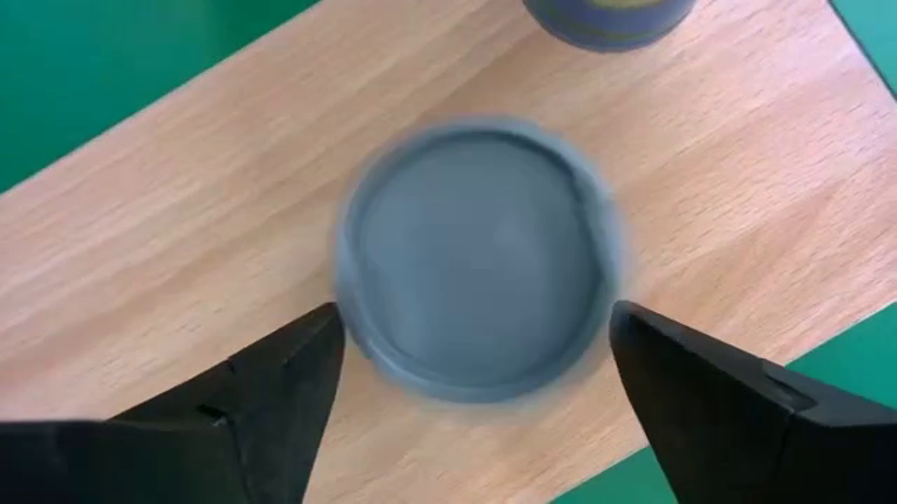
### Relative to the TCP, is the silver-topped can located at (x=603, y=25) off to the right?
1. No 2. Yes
2

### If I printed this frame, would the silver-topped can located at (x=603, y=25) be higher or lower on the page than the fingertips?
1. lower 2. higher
2

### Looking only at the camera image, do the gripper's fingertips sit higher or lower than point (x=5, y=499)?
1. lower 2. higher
2

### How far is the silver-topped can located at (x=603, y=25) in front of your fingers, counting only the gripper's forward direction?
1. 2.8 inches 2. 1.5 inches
1

